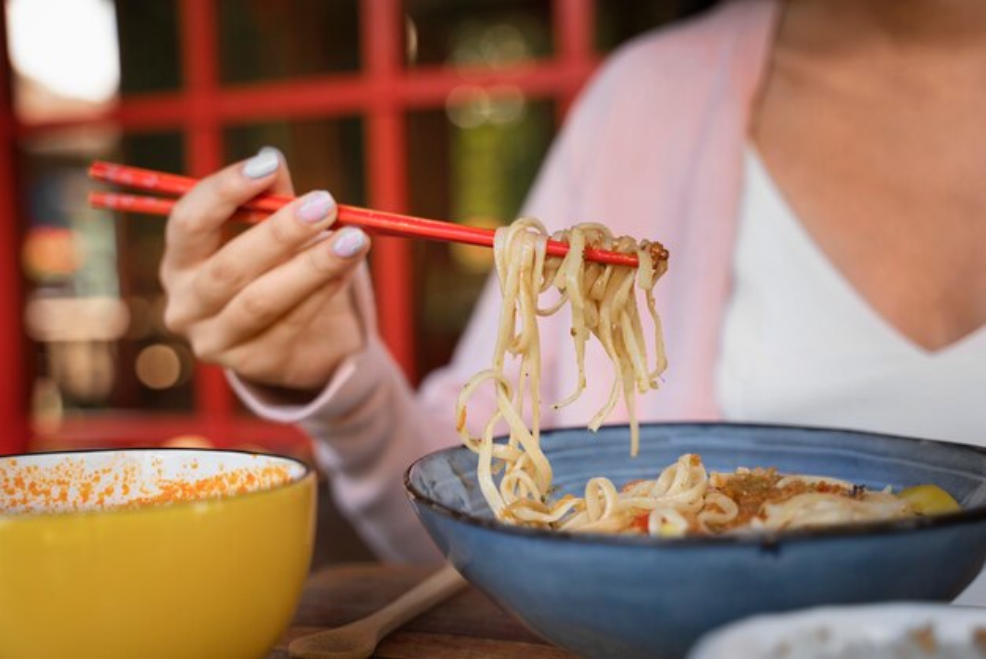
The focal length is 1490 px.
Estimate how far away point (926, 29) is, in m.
0.79
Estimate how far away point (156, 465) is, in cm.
52.0
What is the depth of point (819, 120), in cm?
82.5
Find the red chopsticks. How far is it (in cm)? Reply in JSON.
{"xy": [274, 204], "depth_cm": 59.2}
